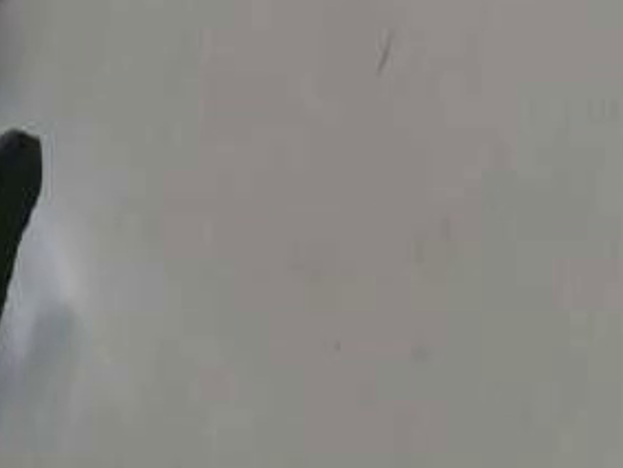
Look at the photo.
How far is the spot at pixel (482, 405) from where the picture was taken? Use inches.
14.9in
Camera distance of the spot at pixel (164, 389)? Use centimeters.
42.2cm
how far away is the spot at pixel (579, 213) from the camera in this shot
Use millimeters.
365mm
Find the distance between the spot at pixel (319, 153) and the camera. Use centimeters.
40.0cm
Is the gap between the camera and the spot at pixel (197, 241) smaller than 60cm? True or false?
true
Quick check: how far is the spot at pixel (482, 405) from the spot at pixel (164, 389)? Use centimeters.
17.9cm
